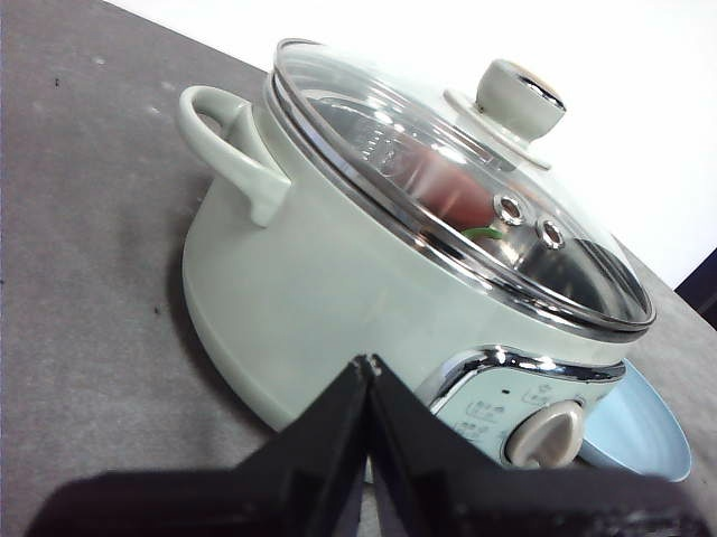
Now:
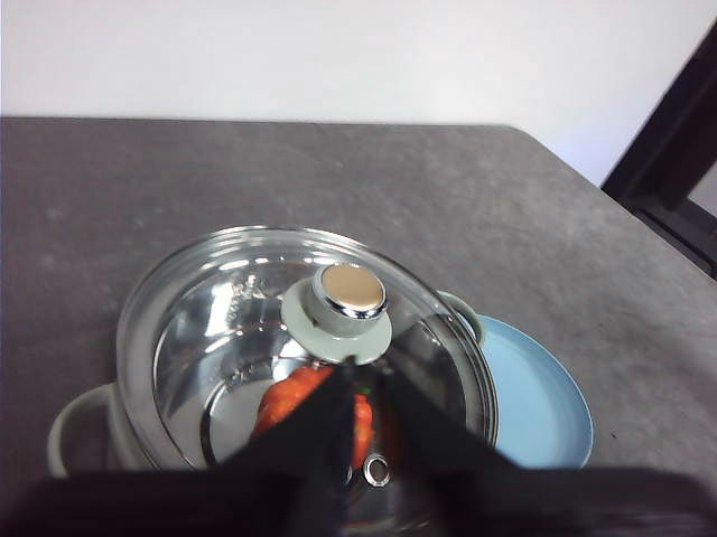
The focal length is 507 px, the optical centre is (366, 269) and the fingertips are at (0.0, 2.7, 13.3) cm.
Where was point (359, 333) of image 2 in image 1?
[533, 132]
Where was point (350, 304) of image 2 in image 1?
[536, 85]
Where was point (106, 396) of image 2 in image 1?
[241, 108]
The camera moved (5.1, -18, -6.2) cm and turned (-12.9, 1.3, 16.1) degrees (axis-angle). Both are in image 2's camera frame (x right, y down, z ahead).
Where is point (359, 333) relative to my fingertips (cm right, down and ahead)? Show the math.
Same point in image 1: (533, 132)
Lens distortion: small
Without the rotation = (533, 132) rotated by (12.9, -1.3, -16.1) degrees = (471, -43)
Parallax in y = -43 - 333 = -376 px
Pixels from centre = -43 - 269 = -312 px
Depth = (focal length * move down - pixels from centre * move ahead) / parallax = (507 * (-18) - (-312) * (-6.2)) / (-376) = (-9126 - 1934.4) / (-376) = -11060.4 / (-376) = 29.4 cm
Right of the camera = (x - centre x) * depth / focal length = (359 - 366) * 29.4 / 507 = -0.4 cm
Down from the camera = (y - centre y) * depth / focal length = (333 - 269) * 29.4 / 507 = 3.7 cm
From the fingertips = (right, down, depth) - fingertips = (-0.4, 3.7, 29.4) - (0.0, 2.7, 13.3) = (-0.4, 1.0, 16.1) cm
Between the fingers? no
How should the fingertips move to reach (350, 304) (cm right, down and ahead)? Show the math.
Same point in image 1: (536, 85)
Lens distortion: small
Without the rotation = (536, 85) rotated by (12.9, -1.3, -16.1) degrees = (463, -101)
Parallax in y = -101 - 304 = -405 px
Pixels from centre = -101 - 269 = -370 px
Depth = (focal length * move down - pixels from centre * move ahead) / parallax = (507 * (-18) - (-370) * (-6.2)) / (-405) = (-9126 - 2294) / (-405) = -11420 / (-405) = 28.2 cm
Right of the camera = (x - centre x) * depth / focal length = (350 - 366) * 28.2 / 507 = -0.9 cm
Down from the camera = (y - centre y) * depth / focal length = (304 - 269) * 28.2 / 507 = 1.9 cm
From the fingertips = (right, down, depth) - fingertips = (-0.9, 1.9, 28.2) - (0.0, 2.7, 13.3) = (-0.9, -0.8, 14.9) cm
Between the fingers? no
